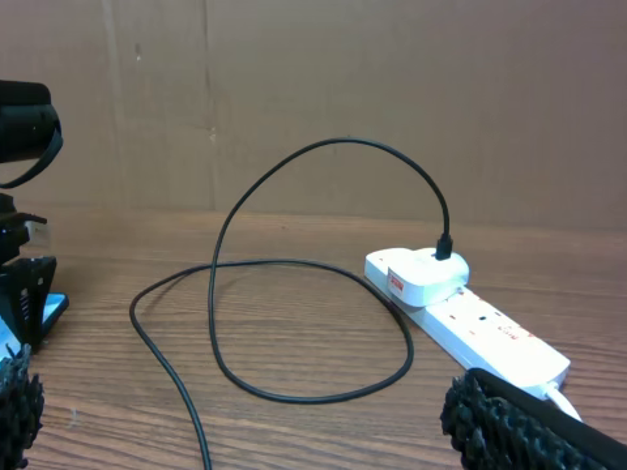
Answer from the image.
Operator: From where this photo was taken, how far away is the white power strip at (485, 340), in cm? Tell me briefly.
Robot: 33.1 cm from the camera.
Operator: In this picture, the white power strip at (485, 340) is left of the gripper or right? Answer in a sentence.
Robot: Pretty sure it's right.
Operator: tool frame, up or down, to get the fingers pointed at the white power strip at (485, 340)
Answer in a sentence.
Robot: Move the gripper down.
